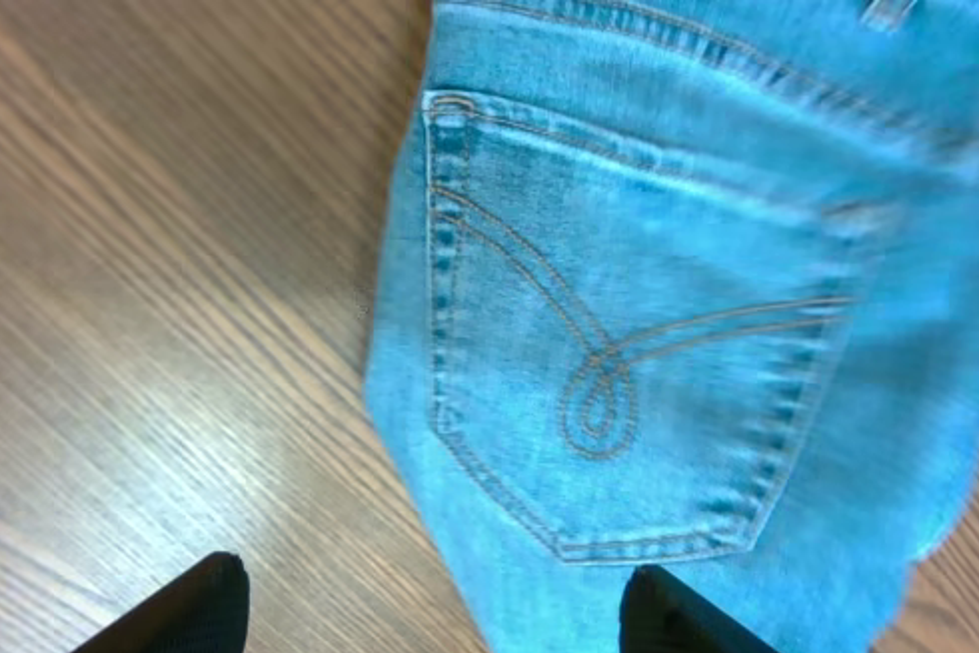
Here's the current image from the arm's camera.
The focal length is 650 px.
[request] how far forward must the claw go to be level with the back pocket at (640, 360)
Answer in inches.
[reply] 6.7
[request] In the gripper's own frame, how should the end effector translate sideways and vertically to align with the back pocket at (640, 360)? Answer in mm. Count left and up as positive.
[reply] (-83, -45)
